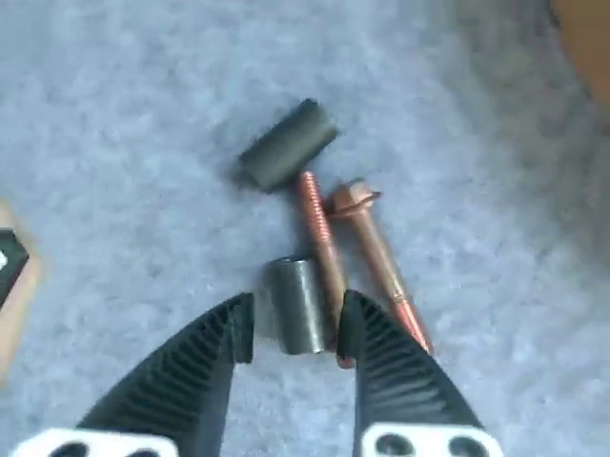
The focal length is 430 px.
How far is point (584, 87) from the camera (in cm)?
16.8
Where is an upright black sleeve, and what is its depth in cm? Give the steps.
Pixel: (300, 306)
Edges: (289, 257), (310, 353)
Size in the image = √((310 − 289)² + (353 − 257)²) = 98 px
Real size ≈ 3.6 cm
Distance = focal length × real size / size in the image = 430 × 3.6 / 98 = 15.8 cm
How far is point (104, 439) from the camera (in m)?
0.071
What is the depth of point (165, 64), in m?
0.163
